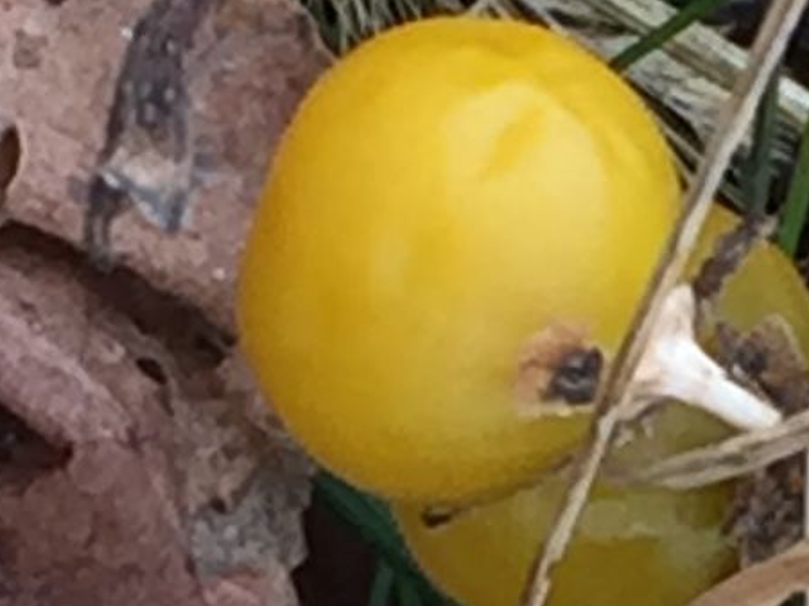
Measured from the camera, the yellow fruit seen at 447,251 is 13 cm away.
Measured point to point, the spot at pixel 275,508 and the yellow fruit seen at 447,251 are 3 cm apart.
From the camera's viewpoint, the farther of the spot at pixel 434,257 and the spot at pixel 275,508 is the spot at pixel 275,508.
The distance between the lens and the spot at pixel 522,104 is 13 cm.
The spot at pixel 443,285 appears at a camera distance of 13 cm.
